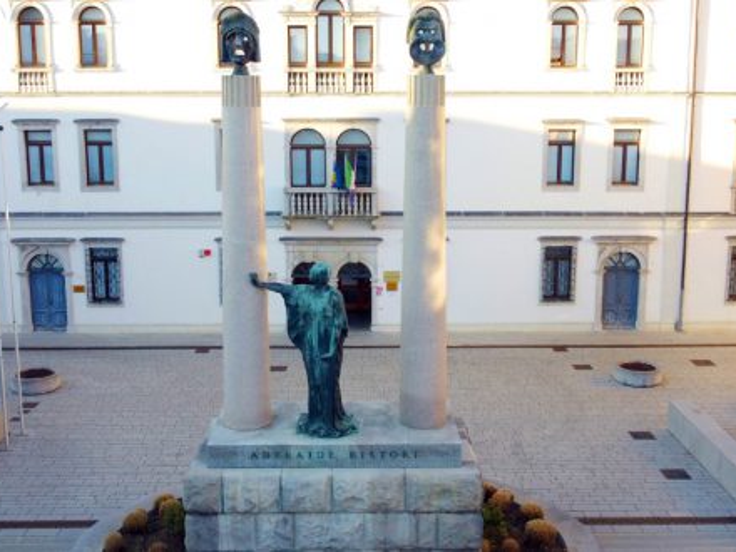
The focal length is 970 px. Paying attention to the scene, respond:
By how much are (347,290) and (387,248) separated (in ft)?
13.2

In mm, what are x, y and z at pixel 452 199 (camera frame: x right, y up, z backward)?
(2943, 2655, -34007)

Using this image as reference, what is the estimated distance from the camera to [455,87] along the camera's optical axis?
33.3 metres

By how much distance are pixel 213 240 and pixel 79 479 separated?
540 inches

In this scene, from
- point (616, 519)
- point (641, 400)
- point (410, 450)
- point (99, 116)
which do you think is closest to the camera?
point (410, 450)

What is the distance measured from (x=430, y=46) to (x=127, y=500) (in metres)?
11.5

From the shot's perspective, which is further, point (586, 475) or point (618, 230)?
point (618, 230)

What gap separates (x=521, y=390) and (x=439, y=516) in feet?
42.8

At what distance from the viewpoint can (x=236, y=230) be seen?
1611 centimetres

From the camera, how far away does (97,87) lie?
3290 cm

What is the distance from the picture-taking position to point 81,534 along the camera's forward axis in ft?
61.2

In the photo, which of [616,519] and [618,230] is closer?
[616,519]

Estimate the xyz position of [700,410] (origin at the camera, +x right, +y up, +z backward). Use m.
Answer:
(8.94, -3.63, -26.45)

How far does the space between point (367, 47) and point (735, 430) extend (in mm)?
16951

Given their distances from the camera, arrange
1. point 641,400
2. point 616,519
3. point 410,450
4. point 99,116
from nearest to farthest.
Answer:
point 410,450 → point 616,519 → point 641,400 → point 99,116

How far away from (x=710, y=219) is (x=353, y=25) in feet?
46.4

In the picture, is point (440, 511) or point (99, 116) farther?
point (99, 116)

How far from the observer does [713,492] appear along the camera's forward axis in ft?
70.0

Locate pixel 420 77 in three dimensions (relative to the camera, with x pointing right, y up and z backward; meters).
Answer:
(0.86, 3.23, -15.85)

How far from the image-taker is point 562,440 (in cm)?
2451

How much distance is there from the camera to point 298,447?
1608 centimetres

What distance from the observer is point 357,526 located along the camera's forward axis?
16.2 m

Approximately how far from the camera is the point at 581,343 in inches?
1325
